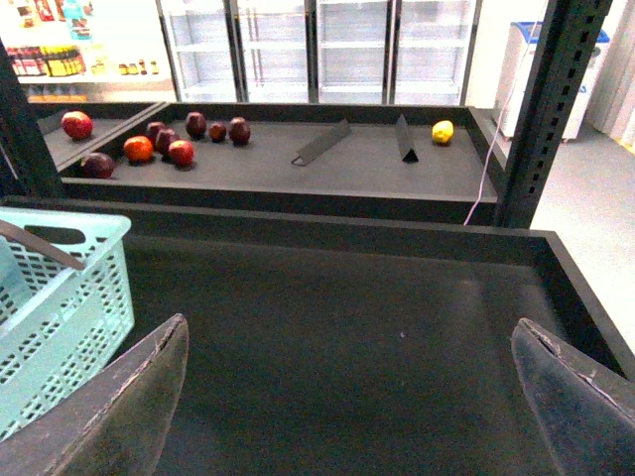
[INFO] measured depth of the black post located at (550, 109): 65.6 cm
[INFO] measured depth of the surface at (94, 447): 6.3 cm
[INFO] measured depth of the lemon located at (442, 131): 133.4 cm
[INFO] measured depth of the surface at (562, 273): 66.7 cm
[INFO] measured depth of the surface at (301, 374): 57.9 cm
[INFO] measured depth of the surface at (551, 275): 70.5 cm
